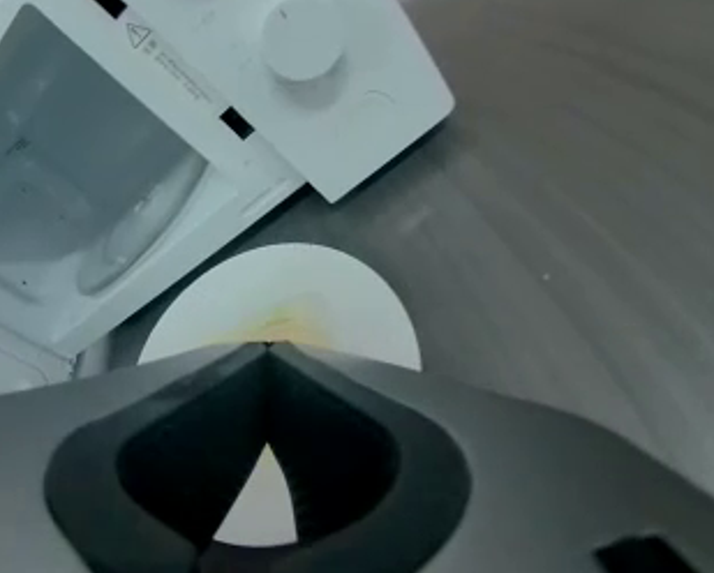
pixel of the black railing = can't see any black railing
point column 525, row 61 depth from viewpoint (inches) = 8.0
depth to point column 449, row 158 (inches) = 8.3
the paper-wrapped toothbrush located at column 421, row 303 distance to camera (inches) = paper-wrapped toothbrush not found
